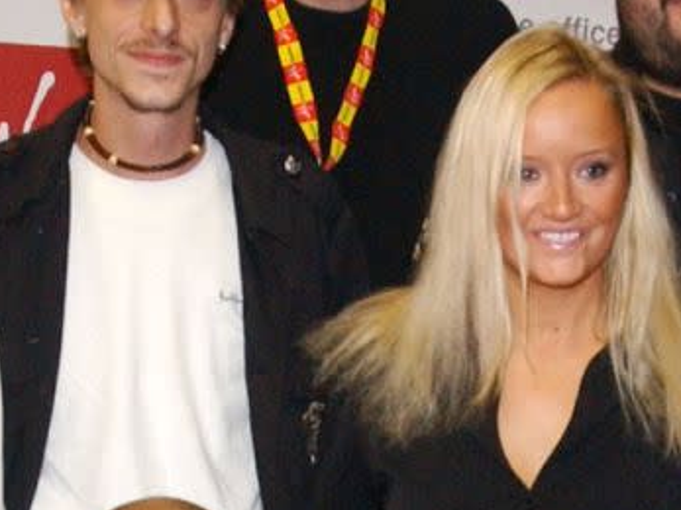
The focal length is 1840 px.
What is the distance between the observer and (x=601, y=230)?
3.05 m

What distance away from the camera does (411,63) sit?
153 inches

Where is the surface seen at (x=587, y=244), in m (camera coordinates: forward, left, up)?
(3.03, -0.41, 0.02)

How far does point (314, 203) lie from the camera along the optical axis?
347cm

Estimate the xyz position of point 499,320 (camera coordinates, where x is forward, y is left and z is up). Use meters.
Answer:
(3.07, -0.27, -0.11)

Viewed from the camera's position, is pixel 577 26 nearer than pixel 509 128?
No

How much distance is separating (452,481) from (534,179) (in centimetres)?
53

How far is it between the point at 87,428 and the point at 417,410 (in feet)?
2.01

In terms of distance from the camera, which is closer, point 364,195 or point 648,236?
point 648,236

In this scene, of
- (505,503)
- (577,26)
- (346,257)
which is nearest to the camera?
(505,503)

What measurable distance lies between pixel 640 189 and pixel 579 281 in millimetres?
203

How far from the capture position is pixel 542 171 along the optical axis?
3.06 metres

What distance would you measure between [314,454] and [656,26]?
3.56 feet

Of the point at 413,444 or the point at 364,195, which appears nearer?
the point at 413,444

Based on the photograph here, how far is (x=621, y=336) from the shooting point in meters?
3.03

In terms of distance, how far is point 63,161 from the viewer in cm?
334

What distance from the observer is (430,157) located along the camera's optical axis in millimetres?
3865

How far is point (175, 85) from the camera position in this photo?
10.7 ft

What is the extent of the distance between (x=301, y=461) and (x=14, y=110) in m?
1.59

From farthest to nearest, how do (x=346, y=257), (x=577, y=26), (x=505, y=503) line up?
(x=577, y=26), (x=346, y=257), (x=505, y=503)

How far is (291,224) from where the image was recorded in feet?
11.1

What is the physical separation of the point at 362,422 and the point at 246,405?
352mm

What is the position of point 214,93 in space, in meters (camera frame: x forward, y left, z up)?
(3.77, 0.26, 0.33)
